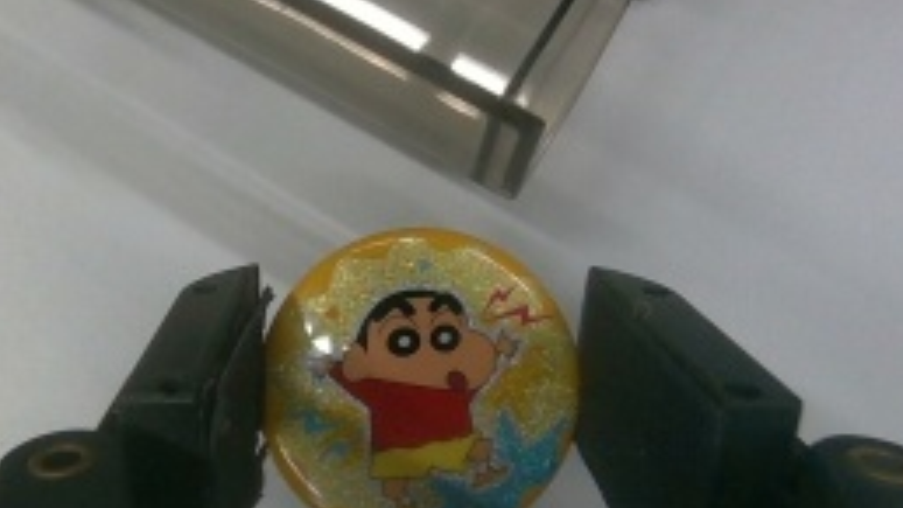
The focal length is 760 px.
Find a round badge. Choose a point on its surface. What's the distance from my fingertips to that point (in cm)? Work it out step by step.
Where the fingertips would meet: at (405, 348), depth ≈ 11.2 cm
Round badge: at (421, 355), depth ≈ 8.7 cm
Ahead = object depth - fingertip depth = 8.7 - 11.2 = -2.5 cm
Right of the fingertips ≈ 0.0 cm
Down from the fingertips ≈ -0.1 cm
Total distance = sqrt(ahead^2 + right^2 + down^2) = sqrt((-2.5)^2 + 0.0^2 + (-0.1)^2) = 2.5 cm
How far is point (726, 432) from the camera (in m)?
0.07
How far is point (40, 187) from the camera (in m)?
0.17
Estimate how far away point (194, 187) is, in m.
0.17
